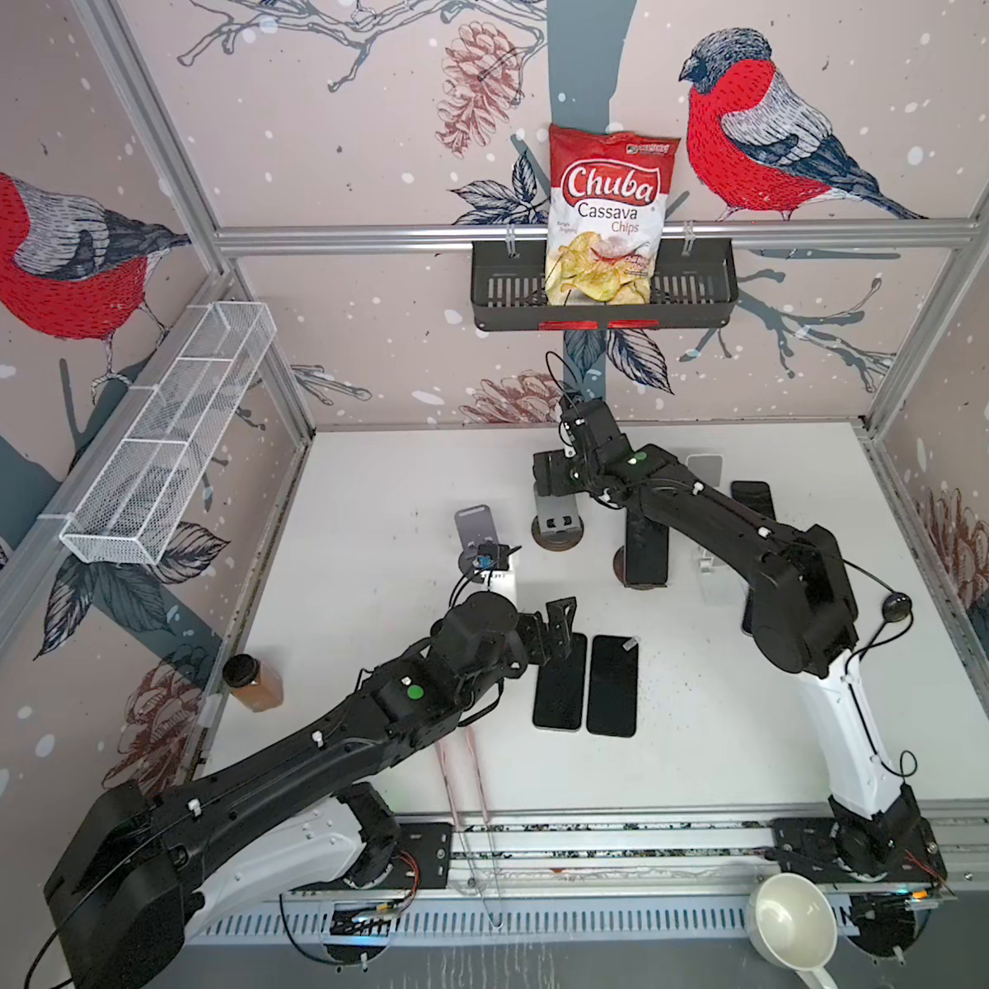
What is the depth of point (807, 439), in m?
1.217
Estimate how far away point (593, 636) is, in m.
0.933
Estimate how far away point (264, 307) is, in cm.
92.1
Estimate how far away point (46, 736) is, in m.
0.659
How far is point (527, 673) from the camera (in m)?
0.899
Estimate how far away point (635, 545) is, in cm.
94.9
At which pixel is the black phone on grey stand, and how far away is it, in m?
(612, 698), 0.877 m
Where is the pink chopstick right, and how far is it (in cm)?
(470, 732), 83.1 cm
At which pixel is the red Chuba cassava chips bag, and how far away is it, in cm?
(602, 245), 87.4 cm
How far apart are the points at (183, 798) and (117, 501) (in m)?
0.421
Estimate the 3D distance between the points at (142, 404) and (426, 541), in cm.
47.5
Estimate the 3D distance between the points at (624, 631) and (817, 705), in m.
0.369
